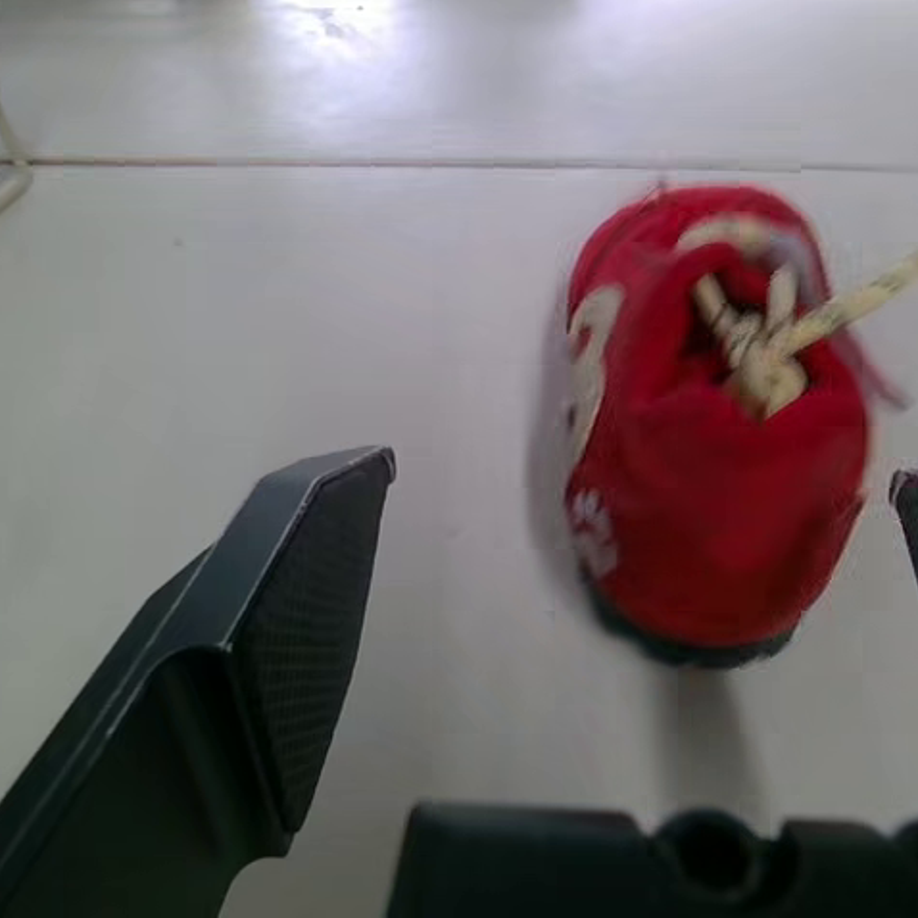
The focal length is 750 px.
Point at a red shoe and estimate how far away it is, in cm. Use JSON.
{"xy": [711, 513], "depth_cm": 12.1}
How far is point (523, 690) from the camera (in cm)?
12.7
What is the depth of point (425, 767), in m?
0.115
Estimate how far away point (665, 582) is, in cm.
13.1
